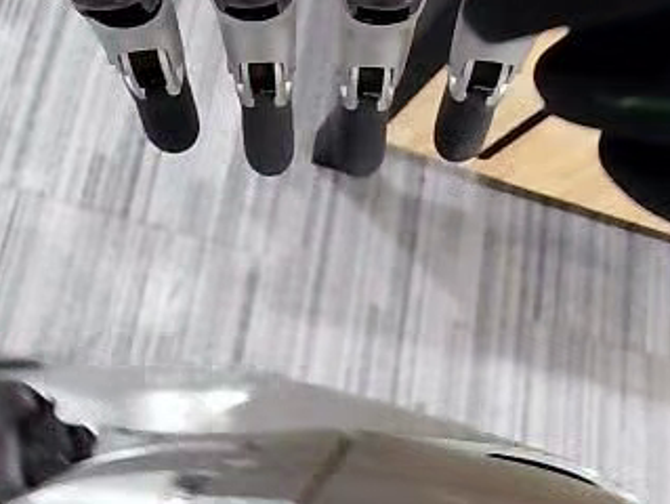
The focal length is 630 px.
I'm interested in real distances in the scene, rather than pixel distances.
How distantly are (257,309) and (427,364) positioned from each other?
0.648 feet

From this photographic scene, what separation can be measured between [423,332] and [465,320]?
55 millimetres

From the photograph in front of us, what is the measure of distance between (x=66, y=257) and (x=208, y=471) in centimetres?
51.0

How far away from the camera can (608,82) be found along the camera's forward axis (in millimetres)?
66

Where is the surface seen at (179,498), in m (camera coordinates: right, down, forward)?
(-0.035, 0.056, 0.138)

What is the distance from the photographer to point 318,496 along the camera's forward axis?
0.137 metres

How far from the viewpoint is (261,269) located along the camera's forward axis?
662 millimetres

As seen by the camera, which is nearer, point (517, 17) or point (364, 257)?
point (517, 17)

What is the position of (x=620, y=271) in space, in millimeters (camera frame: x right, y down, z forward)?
(355, 27, 795)

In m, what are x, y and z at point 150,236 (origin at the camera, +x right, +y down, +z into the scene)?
(-0.184, -0.014, 0.637)

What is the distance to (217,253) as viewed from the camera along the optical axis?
25.69 inches

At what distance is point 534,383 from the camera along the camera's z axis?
0.723m

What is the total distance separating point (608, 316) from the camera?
77.4cm

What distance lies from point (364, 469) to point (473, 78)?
0.094 metres

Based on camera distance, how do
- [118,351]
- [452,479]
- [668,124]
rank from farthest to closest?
[118,351] → [452,479] → [668,124]

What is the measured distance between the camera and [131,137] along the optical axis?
25.97 inches

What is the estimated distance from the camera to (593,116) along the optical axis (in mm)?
70

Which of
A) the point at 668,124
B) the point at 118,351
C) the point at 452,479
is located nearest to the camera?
the point at 668,124

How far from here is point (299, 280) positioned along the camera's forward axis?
672 mm

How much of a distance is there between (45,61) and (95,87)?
5.2 cm

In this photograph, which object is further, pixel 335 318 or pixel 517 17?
pixel 335 318

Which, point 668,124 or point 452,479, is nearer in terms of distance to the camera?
point 668,124

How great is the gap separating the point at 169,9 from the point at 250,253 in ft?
1.782
